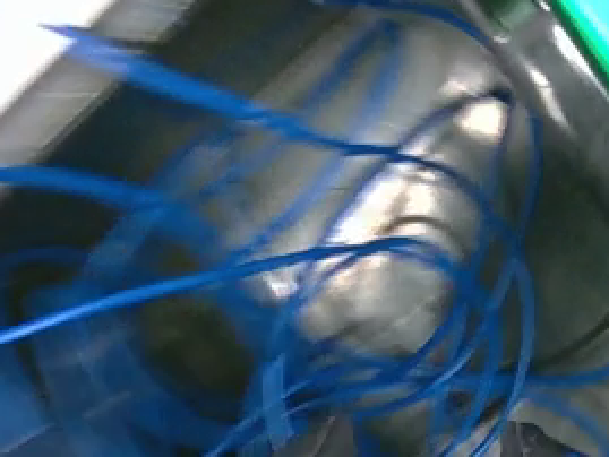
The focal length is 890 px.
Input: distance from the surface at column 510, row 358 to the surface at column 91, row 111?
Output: The vector from the surface at column 510, row 358 to the surface at column 91, row 111 has a length of 4.2 inches.
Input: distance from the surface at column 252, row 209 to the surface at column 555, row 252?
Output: The vector from the surface at column 252, row 209 to the surface at column 555, row 252 has a length of 2.7 inches.
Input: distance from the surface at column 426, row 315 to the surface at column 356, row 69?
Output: The vector from the surface at column 426, row 315 to the surface at column 356, row 69 has a length of 2.2 inches.
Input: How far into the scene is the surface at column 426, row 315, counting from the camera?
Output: Seen from the camera, the surface at column 426, row 315 lies at a depth of 7.8 inches.
